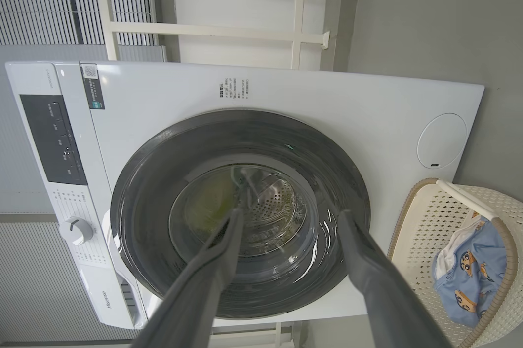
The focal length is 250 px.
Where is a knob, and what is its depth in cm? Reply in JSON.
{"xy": [75, 230], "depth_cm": 41.9}
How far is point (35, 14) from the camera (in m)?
1.001
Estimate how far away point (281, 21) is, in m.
1.037
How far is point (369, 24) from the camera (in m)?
0.845
